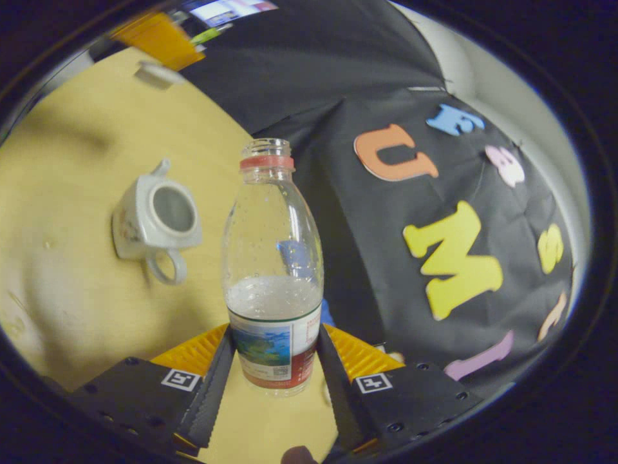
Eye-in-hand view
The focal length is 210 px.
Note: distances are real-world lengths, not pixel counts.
The spot at pixel (429, 241) from the spot at pixel (206, 200), distance? Answer: 64.0 cm.
The spot at pixel (338, 87) from the spot at pixel (264, 341), distance? Answer: 117.9 cm.
The spot at pixel (421, 106) from the spot at pixel (250, 369), distance? Answer: 143.9 cm.
The spot at pixel (206, 200) is how far from the camera? Answer: 32.6 cm.
Camera-to-spot at pixel (421, 106) range? Answer: 87.4 cm.
Compare the depth of the spot at pixel (196, 307) and the spot at pixel (429, 241); which is closer to the camera? Answer: The spot at pixel (196, 307).
How much farther from the camera is the spot at pixel (338, 87) than the spot at pixel (264, 341)? Answer: 72.0 cm.
